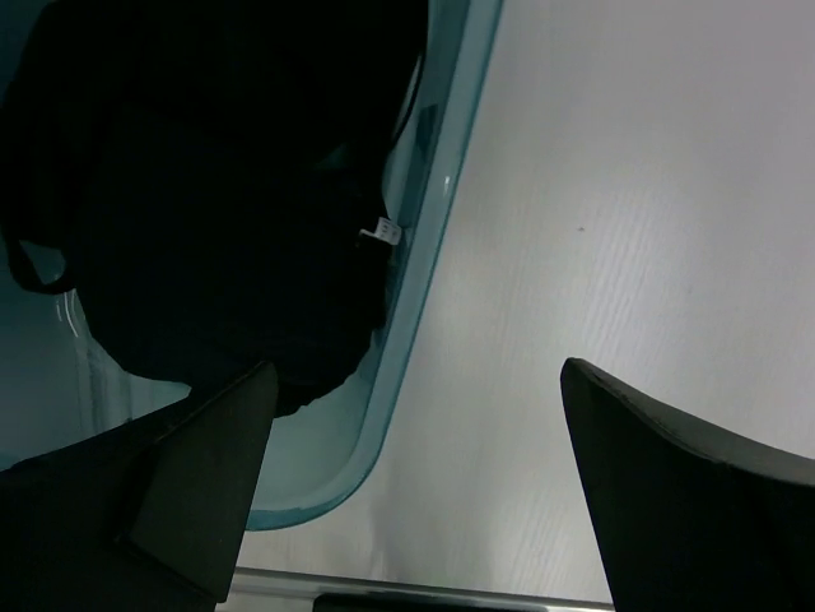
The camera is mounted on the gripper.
**Question:** Should an alarm that triggers when the bra @ (218, 191) is right of the gripper in the camera view stay silent?
A) yes
B) no
**Answer:** A) yes

**Question:** Of the gripper's left or right sides in the wrist camera view, which one has the bra @ (218, 191)?
A) right
B) left
**Answer:** B) left

